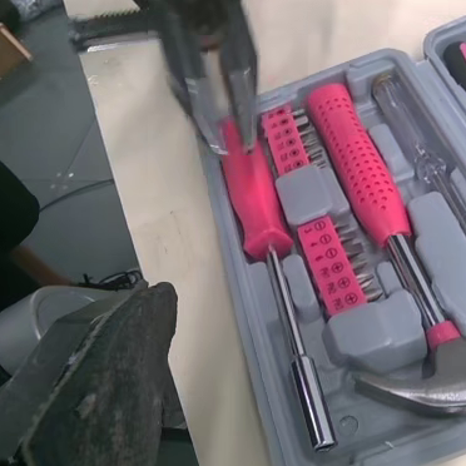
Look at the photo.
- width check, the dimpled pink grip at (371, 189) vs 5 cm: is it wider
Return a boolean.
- false
